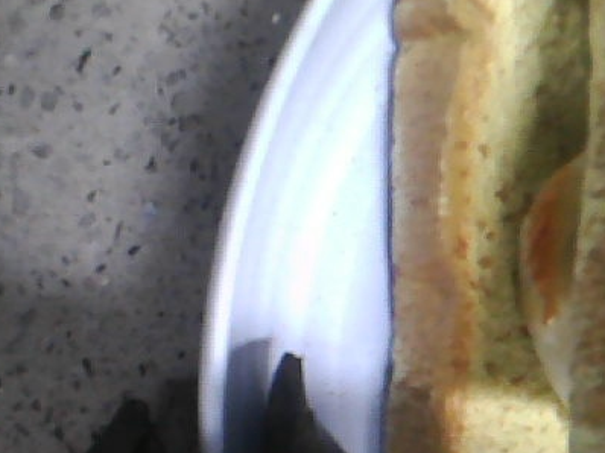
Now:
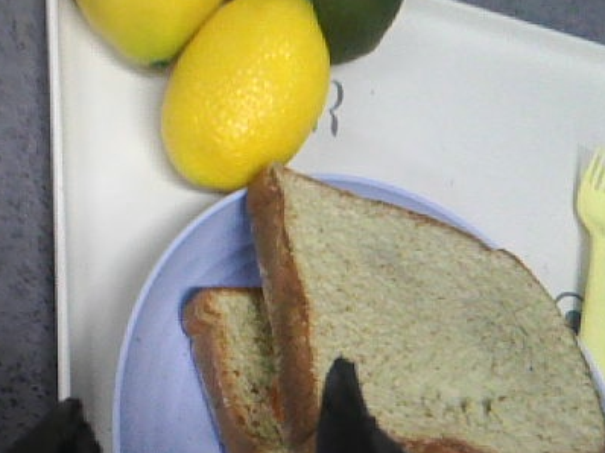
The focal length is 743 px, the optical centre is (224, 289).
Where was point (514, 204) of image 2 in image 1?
out of view
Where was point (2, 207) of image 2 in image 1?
out of view
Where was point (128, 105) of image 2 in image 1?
out of view
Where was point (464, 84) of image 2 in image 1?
out of view
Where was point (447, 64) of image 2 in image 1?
out of view
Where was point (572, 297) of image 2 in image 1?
out of view
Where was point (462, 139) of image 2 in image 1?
out of view
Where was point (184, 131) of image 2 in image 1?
out of view
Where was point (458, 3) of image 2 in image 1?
out of view
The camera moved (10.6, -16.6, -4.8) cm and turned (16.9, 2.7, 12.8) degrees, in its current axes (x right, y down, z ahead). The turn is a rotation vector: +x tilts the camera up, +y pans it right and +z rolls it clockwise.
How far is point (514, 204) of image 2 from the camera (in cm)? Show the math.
Match in image 1: out of view, so can't triangulate
Depth ≈ 39.8 cm
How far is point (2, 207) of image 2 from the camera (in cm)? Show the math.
Match in image 1: out of view, so can't triangulate
Depth ≈ 27.5 cm
